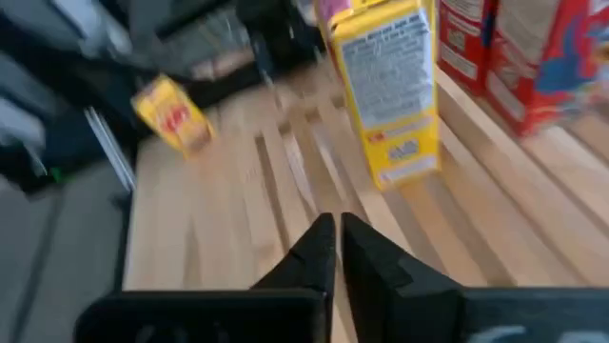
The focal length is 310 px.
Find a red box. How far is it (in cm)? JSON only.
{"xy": [544, 85], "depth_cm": 16.0}
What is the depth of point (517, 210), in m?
0.18
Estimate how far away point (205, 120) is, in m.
0.56
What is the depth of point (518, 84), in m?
0.17
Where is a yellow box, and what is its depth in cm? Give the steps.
Position in the image: (166, 109)
Opposite edges: (147, 86), (199, 148)
Size in pixels = sqrt((199 - 147)^2 + (148 - 86)^2) = 81 px
True size ≈ 13.6 cm
Depth = focal length * true size / size in pixels = 310 * 13.6 / 81 = 52.0 cm
